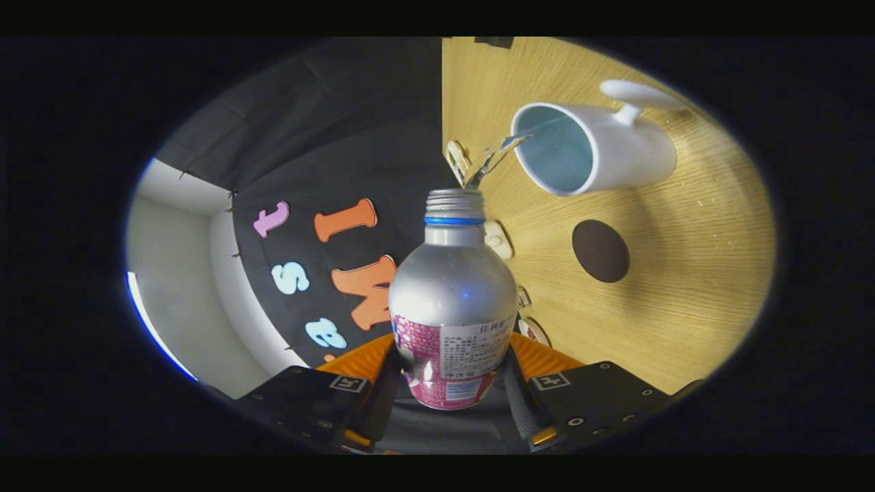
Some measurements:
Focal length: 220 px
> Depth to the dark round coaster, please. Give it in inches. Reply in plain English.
The depth is 7.2 in.
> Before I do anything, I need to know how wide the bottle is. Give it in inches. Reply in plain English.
I'd put it at 2.2 in.
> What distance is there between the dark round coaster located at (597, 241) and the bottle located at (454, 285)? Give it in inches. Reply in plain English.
That's roughly 7.1 in.
